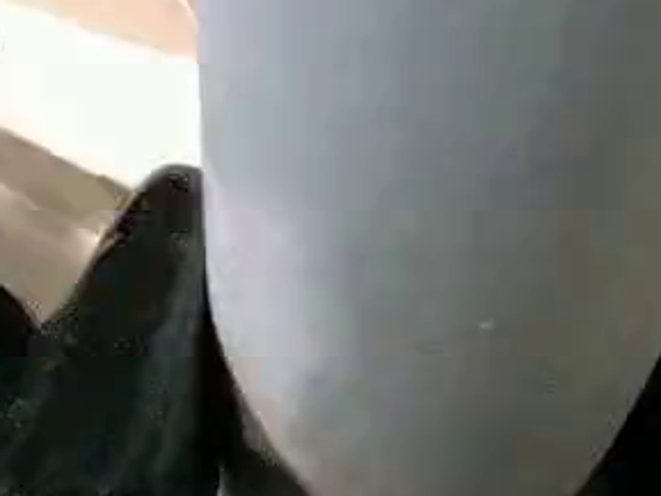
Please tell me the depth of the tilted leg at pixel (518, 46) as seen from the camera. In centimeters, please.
Maybe 4.6 cm.
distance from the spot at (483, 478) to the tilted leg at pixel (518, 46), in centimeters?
Best guess: 4.0 cm.
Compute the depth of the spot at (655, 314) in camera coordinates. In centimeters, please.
Somewhere near 6.5 cm.
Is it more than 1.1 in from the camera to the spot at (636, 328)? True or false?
True
